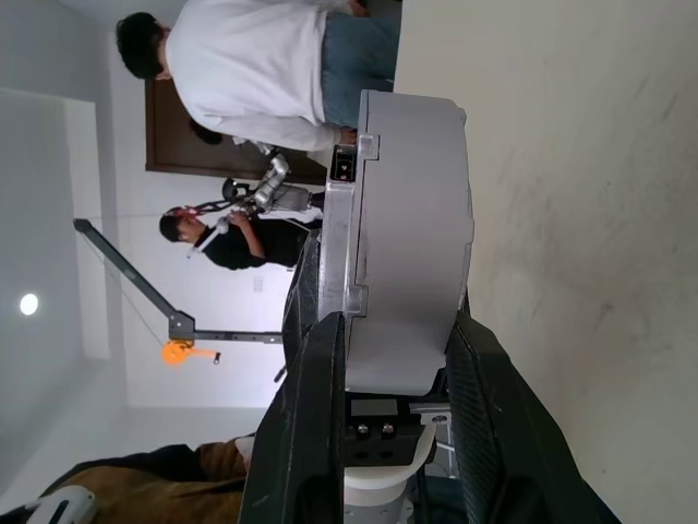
The distance from the camera to point (591, 157) comes out to 8 inches.
Looking through the camera, point (333, 271) is about 4 inches away.
The photo places the housing at (409, 239) at a depth of 3 inches.
Measured from the camera, the farther of point (659, 85) and point (440, 324) is point (659, 85).
Point (315, 379) lies at roughly 3 inches from the camera.
The distance of point (601, 384) from the housing at (409, 239) is about 6 inches.
The direct distance between point (333, 271) and point (659, 85) works out to 6 inches.
